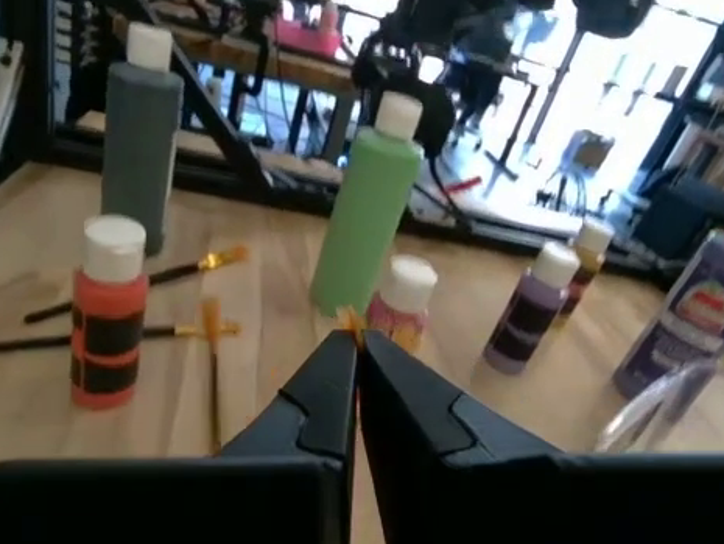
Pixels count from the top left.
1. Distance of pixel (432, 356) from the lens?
Approximately 38.6 centimetres
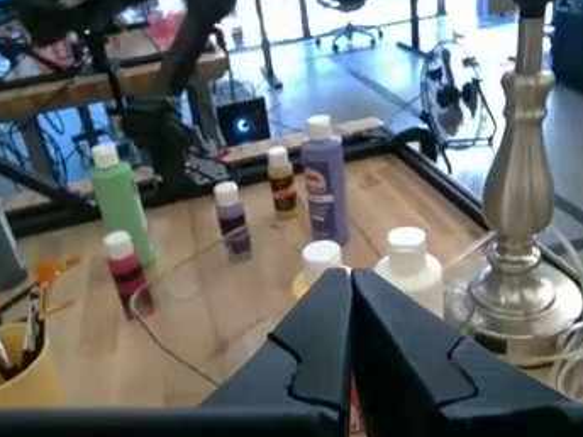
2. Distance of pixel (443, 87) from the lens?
Approximately 253.7 centimetres
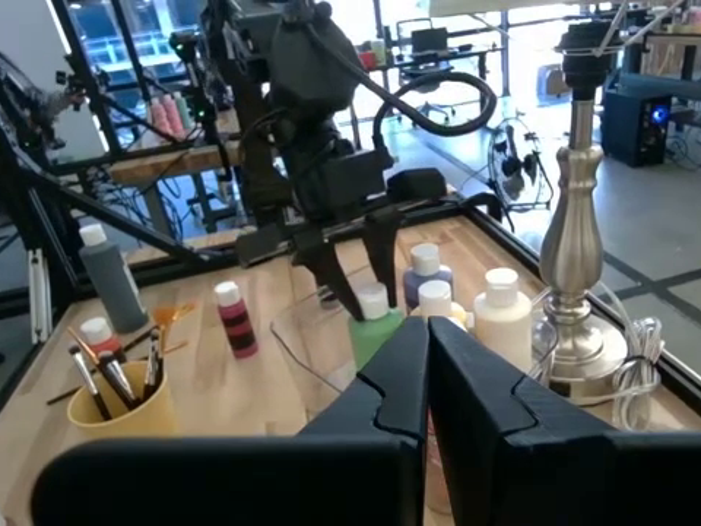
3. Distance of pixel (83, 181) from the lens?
Approximately 167.7 centimetres
